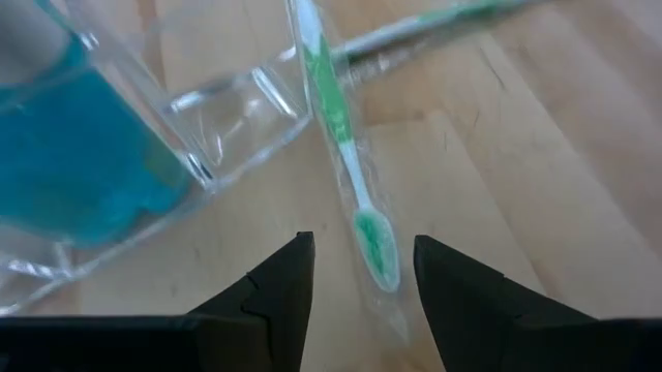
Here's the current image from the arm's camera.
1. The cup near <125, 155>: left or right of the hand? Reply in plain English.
My answer: left.
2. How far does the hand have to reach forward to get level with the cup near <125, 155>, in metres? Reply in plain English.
The cup near <125, 155>: 0.012 metres.
